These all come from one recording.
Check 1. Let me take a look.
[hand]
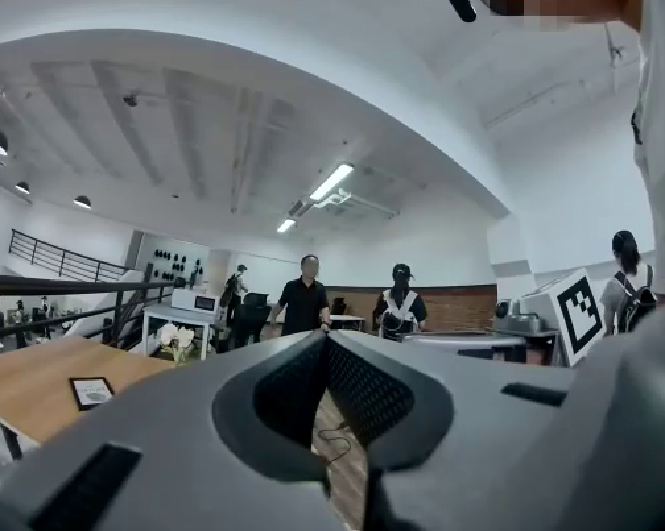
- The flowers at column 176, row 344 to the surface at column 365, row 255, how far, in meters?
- 3.99m
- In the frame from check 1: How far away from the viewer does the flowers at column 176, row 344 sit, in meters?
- 0.61m
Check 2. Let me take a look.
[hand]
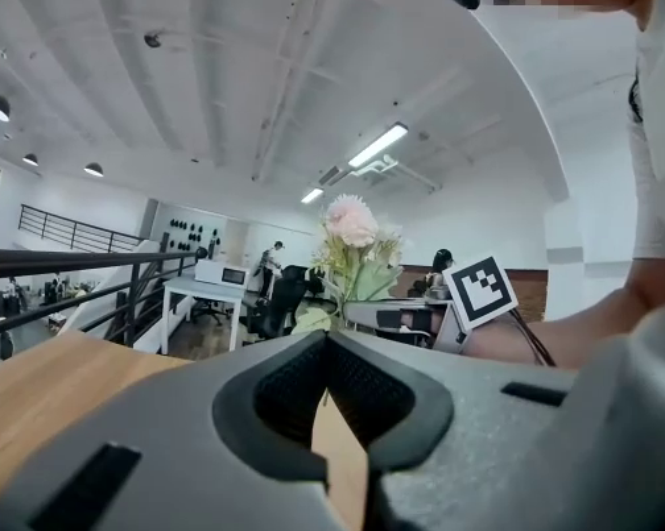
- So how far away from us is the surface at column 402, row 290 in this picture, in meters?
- 3.84m
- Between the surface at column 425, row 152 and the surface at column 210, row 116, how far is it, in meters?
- 3.90m
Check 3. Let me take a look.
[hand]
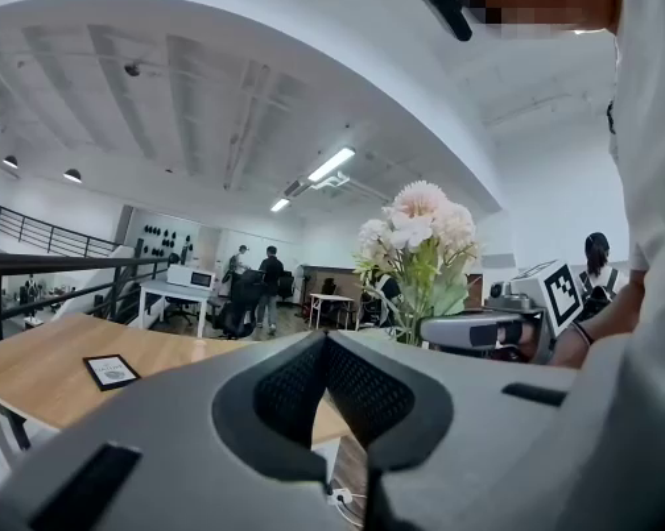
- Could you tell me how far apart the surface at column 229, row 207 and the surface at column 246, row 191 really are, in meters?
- 0.69m
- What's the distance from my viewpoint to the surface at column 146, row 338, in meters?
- 0.76m
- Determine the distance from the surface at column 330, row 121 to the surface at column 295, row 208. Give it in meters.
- 3.97m
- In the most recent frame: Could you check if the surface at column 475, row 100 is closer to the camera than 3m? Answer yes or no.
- yes
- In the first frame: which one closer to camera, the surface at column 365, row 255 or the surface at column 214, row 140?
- the surface at column 214, row 140
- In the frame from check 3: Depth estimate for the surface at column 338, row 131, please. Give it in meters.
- 2.63m
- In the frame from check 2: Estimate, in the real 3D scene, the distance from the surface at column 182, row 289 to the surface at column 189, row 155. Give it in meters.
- 5.10m
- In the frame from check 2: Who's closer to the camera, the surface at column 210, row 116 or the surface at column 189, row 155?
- the surface at column 210, row 116
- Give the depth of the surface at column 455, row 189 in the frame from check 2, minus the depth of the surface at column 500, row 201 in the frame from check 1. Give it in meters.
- 1.30m
